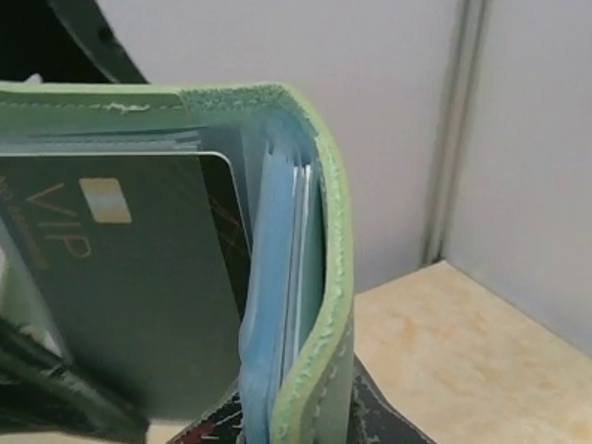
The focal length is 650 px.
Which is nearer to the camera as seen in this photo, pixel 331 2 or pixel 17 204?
pixel 17 204

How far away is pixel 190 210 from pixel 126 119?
2.3 cm

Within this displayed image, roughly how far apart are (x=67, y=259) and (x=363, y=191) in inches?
28.91

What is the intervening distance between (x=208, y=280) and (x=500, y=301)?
30.94 inches

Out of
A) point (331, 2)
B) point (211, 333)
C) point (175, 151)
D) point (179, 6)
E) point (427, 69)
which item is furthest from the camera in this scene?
point (427, 69)

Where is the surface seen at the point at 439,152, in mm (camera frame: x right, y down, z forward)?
(203, -97, 917)

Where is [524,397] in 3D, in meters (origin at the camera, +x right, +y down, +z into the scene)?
(0.261, 0.200, 0.711)

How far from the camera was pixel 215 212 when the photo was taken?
0.455ft

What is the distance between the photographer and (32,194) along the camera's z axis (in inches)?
5.55

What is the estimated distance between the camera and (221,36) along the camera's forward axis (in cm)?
66.7

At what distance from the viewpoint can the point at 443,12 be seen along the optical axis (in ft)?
2.71

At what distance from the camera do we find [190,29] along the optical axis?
0.65m

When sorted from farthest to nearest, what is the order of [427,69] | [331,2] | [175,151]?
[427,69] > [331,2] > [175,151]

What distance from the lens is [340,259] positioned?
9.0cm

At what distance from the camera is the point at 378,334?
80.1 centimetres

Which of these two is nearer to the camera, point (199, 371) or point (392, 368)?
point (199, 371)

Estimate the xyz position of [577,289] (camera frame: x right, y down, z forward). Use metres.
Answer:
(0.356, 0.086, 0.793)

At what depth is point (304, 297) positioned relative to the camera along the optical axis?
3.53 inches

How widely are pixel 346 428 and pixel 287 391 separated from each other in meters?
0.02

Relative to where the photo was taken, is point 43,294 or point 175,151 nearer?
point 175,151

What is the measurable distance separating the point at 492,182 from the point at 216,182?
2.602ft

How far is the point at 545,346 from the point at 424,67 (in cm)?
38.9

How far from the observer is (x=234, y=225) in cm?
14.0
